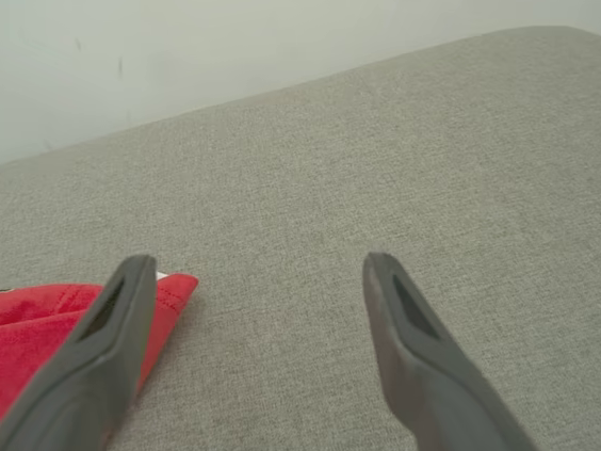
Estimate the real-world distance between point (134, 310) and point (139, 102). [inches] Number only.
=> 21.5
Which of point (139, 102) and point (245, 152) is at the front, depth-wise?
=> point (245, 152)
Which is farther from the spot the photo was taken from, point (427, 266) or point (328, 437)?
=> point (427, 266)
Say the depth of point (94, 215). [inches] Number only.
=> 12.9
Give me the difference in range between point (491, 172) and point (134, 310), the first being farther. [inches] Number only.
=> 8.4
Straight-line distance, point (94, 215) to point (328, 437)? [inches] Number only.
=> 8.2
